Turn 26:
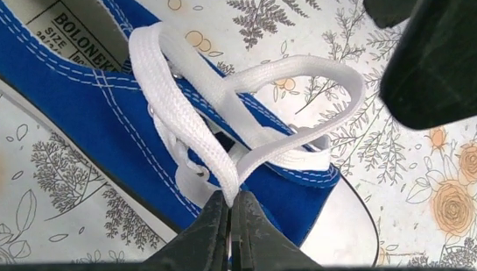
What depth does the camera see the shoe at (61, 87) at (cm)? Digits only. 15.1
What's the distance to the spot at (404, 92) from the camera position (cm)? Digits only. 6.7
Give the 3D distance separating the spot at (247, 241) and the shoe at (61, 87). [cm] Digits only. 10.5
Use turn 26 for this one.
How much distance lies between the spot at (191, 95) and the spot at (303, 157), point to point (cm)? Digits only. 5.2
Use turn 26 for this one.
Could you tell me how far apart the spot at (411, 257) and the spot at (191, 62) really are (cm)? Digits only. 21.1
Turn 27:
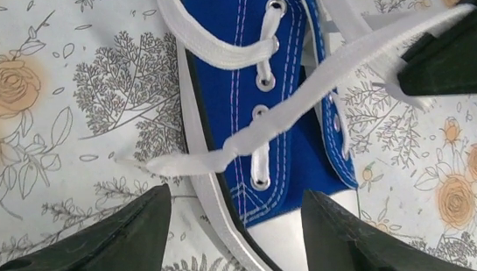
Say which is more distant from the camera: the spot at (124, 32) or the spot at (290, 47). spot at (124, 32)
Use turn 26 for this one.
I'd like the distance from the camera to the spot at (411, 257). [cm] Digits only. 25.7
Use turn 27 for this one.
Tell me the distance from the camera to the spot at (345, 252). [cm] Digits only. 9.0
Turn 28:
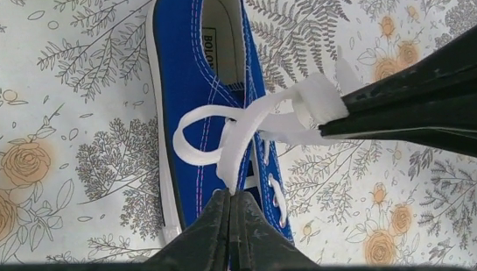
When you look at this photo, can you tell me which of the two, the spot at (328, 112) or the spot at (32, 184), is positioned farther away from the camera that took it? spot at (32, 184)
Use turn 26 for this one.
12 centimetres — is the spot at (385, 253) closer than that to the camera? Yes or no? No
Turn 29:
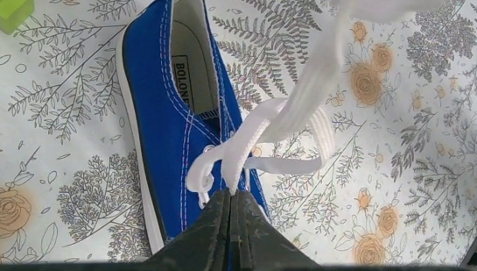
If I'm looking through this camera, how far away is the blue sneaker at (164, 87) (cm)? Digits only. 23.0
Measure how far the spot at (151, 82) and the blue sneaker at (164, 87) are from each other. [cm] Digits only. 1.2
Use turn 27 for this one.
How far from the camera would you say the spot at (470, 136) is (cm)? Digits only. 30.1
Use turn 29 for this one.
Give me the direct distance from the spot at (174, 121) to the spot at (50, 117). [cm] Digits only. 9.0
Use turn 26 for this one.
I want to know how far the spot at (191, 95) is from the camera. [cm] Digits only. 15.0
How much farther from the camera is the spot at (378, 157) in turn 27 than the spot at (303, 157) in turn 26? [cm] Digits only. 10.8
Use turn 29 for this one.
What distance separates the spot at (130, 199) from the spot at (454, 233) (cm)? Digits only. 36.6
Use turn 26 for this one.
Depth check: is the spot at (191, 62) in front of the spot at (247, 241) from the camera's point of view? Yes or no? No
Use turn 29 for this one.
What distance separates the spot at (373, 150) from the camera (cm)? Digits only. 38.2
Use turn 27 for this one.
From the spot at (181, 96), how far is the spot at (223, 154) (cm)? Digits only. 4.4
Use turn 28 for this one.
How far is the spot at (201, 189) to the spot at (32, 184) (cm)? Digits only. 10.8
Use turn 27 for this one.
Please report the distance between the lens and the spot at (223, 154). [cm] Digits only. 18.5
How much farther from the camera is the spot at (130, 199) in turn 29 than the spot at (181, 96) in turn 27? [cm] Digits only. 6.4
